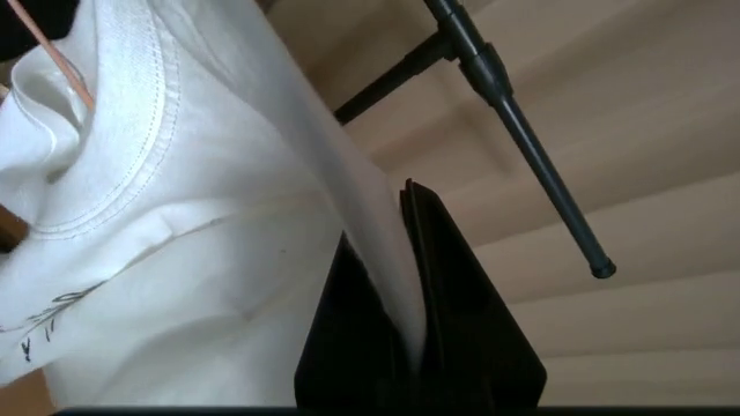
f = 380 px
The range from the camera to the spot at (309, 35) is 65.8 centimetres.
